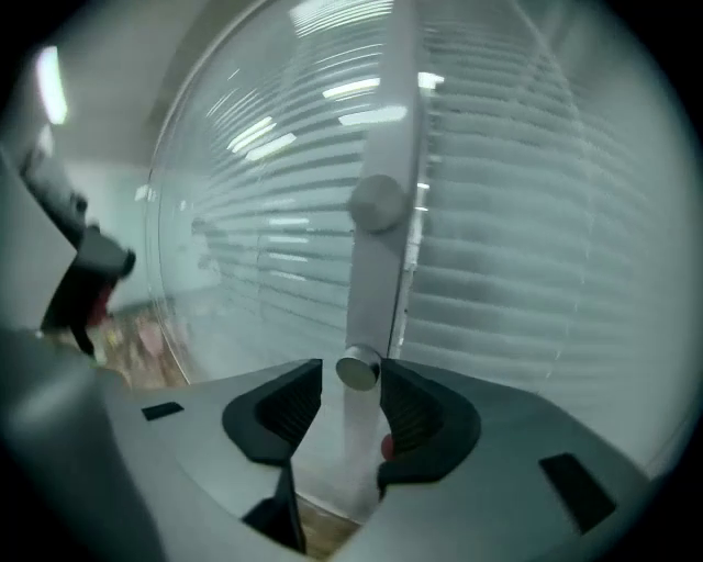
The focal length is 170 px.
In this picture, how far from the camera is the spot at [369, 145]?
0.093 m.
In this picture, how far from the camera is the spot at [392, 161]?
0.091 m.
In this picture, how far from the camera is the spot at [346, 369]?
0.107 m.
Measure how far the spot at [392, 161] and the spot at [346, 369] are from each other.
Straight line: 0.141 m.
